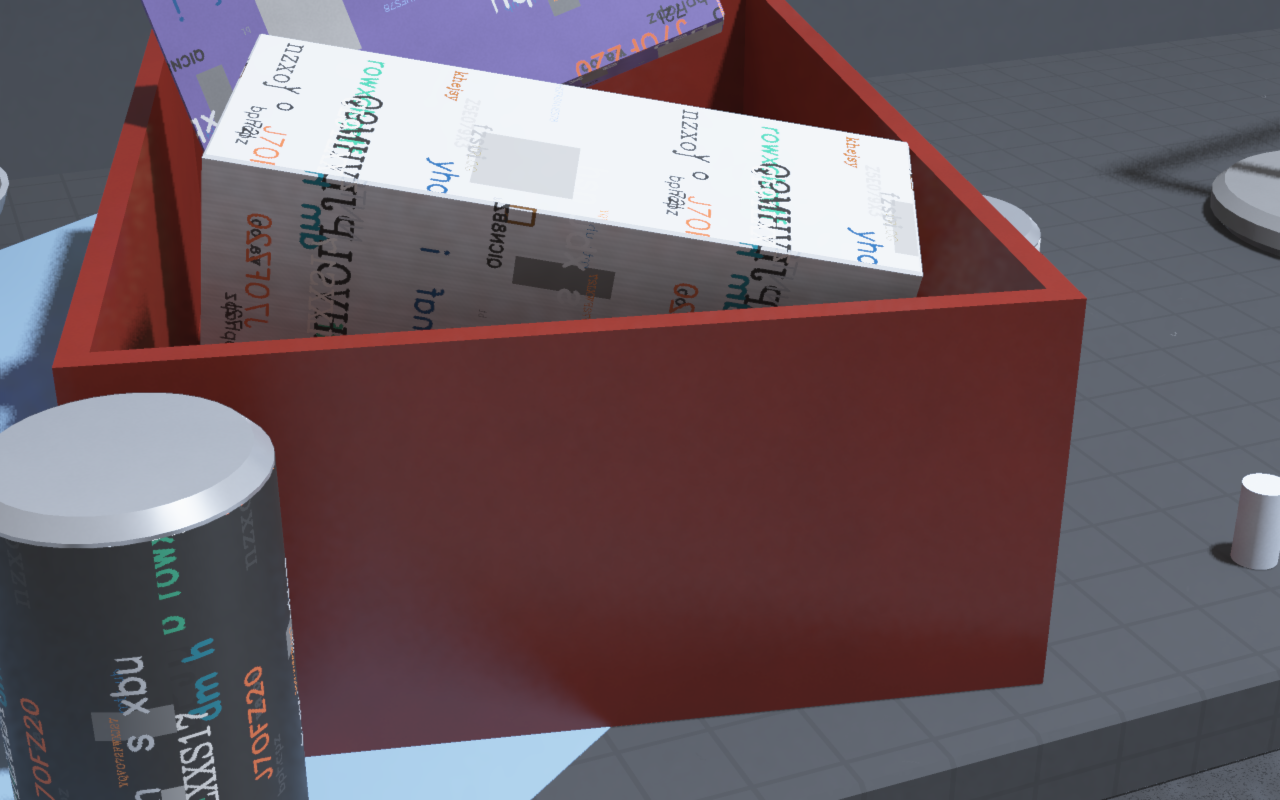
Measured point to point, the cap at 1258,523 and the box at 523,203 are 263 mm apart.
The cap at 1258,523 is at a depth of 577 mm.
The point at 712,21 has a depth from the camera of 590 mm.
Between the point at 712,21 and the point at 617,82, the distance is 228 mm.
